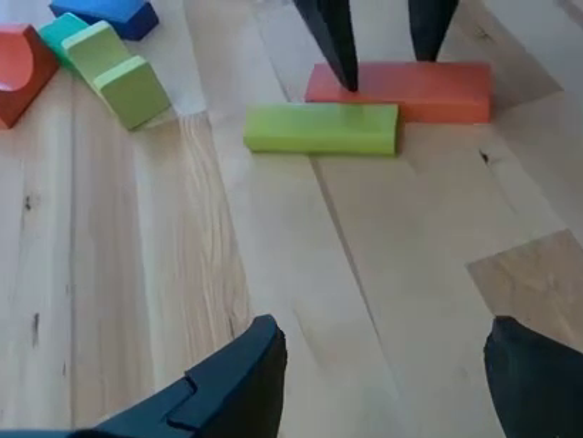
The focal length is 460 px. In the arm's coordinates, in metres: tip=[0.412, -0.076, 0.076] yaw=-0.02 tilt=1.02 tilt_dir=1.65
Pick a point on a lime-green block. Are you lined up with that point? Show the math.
Lime-green block: at (323, 127)
Going straight down, the gripper lands at: (402, 425)
Gap right in the image ≈ -0.025 m
Gap up in the image ≈ 0.134 m
Image right, in the arm's axes = (cos(yaw), sin(yaw)) = (cos(-0.02), sin(-0.02)) = (1.000, -0.020)
Image up, in the arm's axes = (-sin(yaw), cos(yaw)) = (0.020, 1.000)
Move = gap right × image right + gap up × image up = -0.025 × (1.000, -0.020) + 0.134 × (0.020, 1.000) = (-0.022, 0.135) m
Goal = tip + move = (0.412, -0.076) + (-0.022, 0.135) = (0.390, 0.059) m
Distance to move = √((-0.022)² + 0.135²) = 0.137 m
Lined up (within 0.02 m)? 0.137 ≥ 0.02, so no
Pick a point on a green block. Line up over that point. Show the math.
Green block: at (67, 26)
Going straight down, the gripper lands at: (402, 425)
Gap right in the image ≈ -0.186 m
Gap up in the image ≈ 0.241 m
Image right, in the arm's axes = (cos(yaw), sin(yaw)) = (cos(-0.02), sin(-0.02)) = (1.000, -0.020)
Image up, in the arm's axes = (-sin(yaw), cos(yaw)) = (0.020, 1.000)
Move = gap right × image right + gap up × image up = -0.186 × (1.000, -0.020) + 0.241 × (0.020, 1.000) = (-0.181, 0.245) m
Goal = tip + move = (0.412, -0.076) + (-0.181, 0.245) = (0.231, 0.169) m
Distance to move = √((-0.181)² + 0.245²) = 0.305 m
Lined up already (within 0.02 m)? 0.305 ≥ 0.02, so no
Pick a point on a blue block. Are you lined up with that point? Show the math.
Blue block: at (130, 26)
Going straight down, the gripper lands at: (402, 425)
Gap right in the image ≈ -0.150 m
Gap up in the image ≈ 0.247 m
Image right, in the arm's axes = (cos(yaw), sin(yaw)) = (cos(-0.02), sin(-0.02)) = (1.000, -0.020)
Image up, in the arm's axes = (-sin(yaw), cos(yaw)) = (0.020, 1.000)
Move = gap right × image right + gap up × image up = -0.150 × (1.000, -0.020) + 0.247 × (0.020, 1.000) = (-0.145, 0.250) m
Goal = tip + move = (0.412, -0.076) + (-0.145, 0.250) = (0.267, 0.174) m
Distance to move = √((-0.145)² + 0.250²) = 0.289 m
Lined up (within 0.02 m)? 0.289 ≥ 0.02, so no
